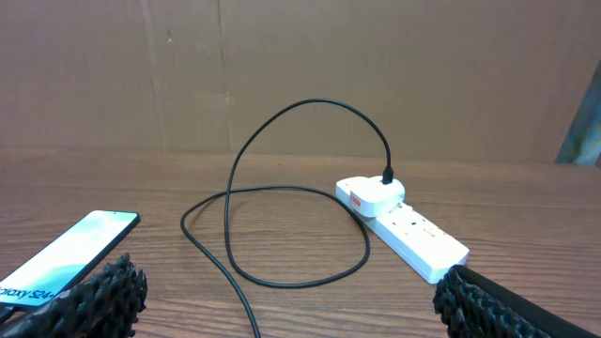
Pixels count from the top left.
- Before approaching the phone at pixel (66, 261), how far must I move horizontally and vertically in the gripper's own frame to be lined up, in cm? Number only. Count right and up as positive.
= [-26.5, -16.8]
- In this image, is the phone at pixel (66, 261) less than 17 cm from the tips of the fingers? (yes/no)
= no
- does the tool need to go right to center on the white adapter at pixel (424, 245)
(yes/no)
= yes
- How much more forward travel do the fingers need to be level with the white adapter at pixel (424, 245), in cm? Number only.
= 20.6
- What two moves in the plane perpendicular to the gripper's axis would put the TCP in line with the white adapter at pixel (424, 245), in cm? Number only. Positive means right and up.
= [14.3, -15.2]
